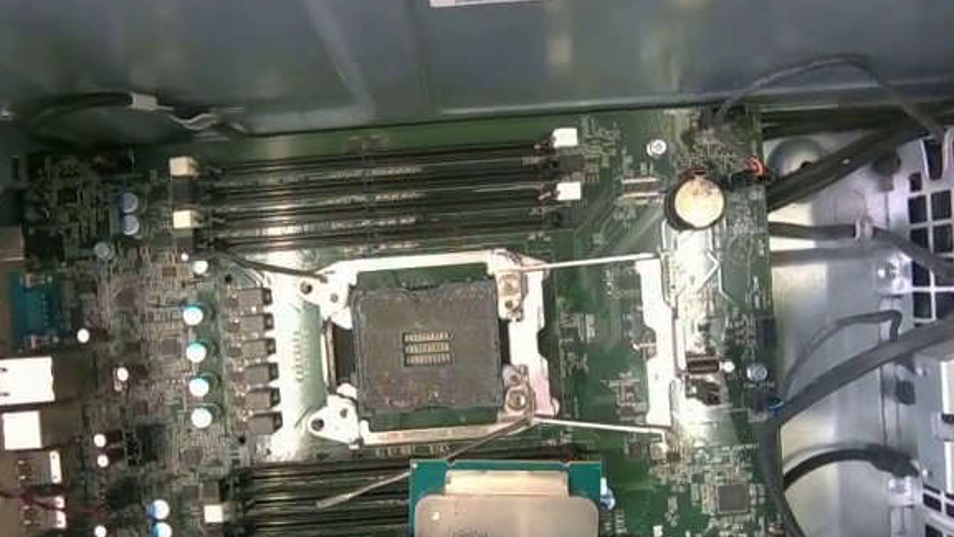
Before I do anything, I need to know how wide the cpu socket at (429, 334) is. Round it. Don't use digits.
nine centimetres
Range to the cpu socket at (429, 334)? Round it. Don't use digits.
twenty-seven centimetres
